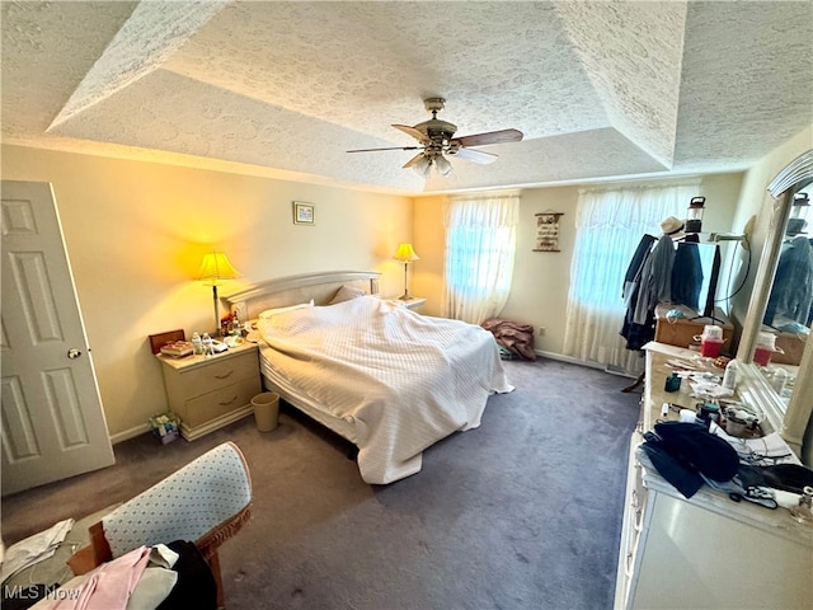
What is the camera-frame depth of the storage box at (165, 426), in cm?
266.6
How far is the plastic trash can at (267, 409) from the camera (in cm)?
278.3
